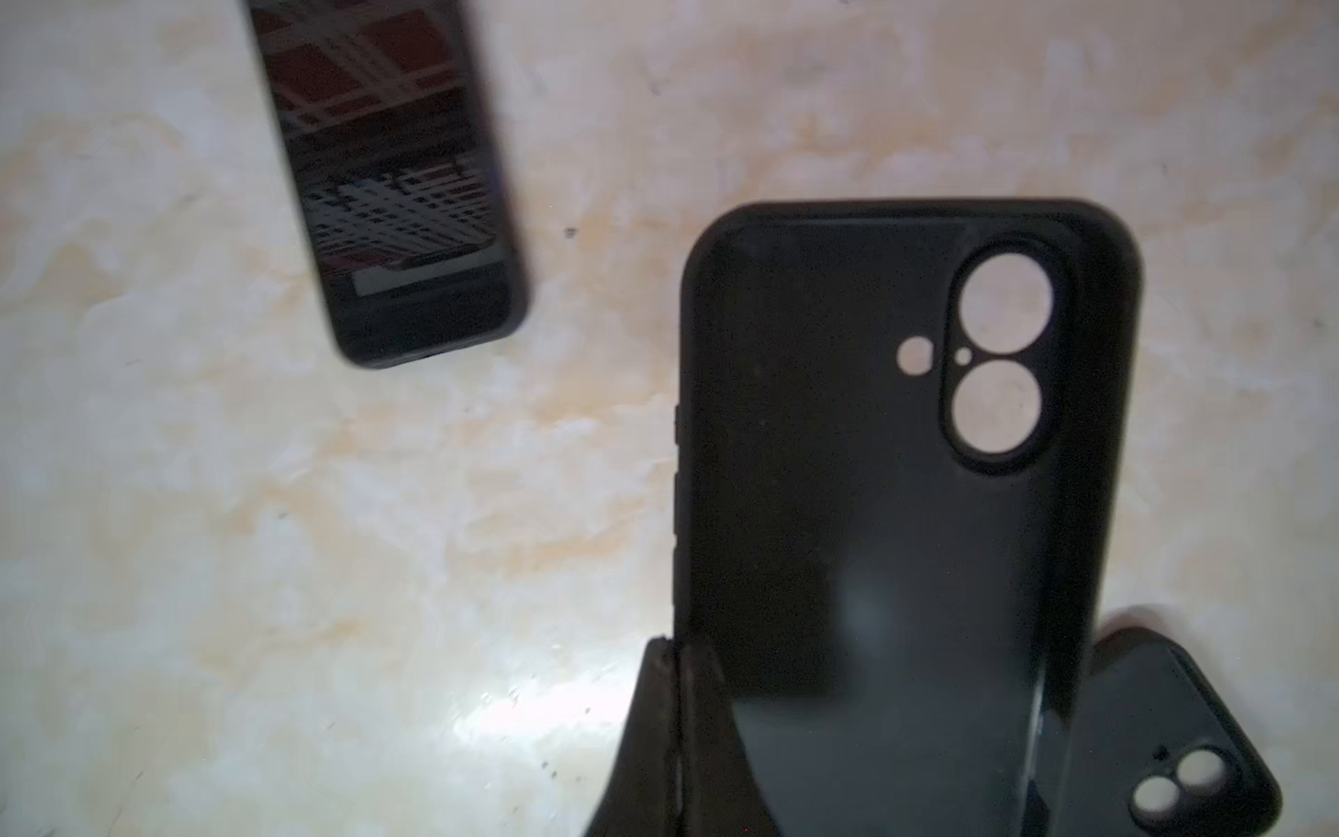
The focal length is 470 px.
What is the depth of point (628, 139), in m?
0.17
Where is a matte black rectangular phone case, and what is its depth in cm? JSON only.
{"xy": [890, 565], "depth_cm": 10.3}
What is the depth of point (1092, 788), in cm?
17.1
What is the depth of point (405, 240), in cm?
16.5
